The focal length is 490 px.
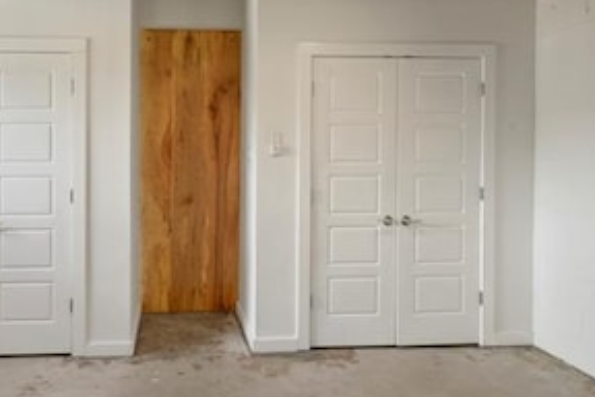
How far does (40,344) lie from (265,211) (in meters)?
1.98

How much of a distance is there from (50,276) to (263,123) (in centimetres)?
200

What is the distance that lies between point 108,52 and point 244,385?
8.34 feet

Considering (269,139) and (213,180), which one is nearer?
(269,139)

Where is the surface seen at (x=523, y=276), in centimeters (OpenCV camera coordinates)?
(167, 58, 454)

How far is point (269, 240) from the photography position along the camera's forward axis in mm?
3906

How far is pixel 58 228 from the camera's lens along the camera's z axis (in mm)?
3376

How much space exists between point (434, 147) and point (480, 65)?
75 cm

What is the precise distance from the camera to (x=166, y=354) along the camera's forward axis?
3715mm

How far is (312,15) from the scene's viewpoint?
386cm

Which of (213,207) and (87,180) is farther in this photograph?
(213,207)

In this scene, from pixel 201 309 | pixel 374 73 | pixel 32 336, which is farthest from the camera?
pixel 201 309

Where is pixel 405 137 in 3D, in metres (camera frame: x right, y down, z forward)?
(0.76, -0.50, 4.14)

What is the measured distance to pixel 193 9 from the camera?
439 cm

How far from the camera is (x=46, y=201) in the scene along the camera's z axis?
3323 mm

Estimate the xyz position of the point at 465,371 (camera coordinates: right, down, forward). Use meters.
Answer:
(1.08, 1.19, 3.98)

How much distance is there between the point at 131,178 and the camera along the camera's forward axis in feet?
11.7

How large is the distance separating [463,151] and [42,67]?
334 cm

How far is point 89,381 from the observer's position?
3.16m

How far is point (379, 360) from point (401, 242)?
0.90m

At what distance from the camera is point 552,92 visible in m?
4.28

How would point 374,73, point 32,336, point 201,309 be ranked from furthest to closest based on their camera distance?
point 201,309 > point 374,73 > point 32,336

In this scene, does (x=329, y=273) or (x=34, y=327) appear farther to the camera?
(x=329, y=273)
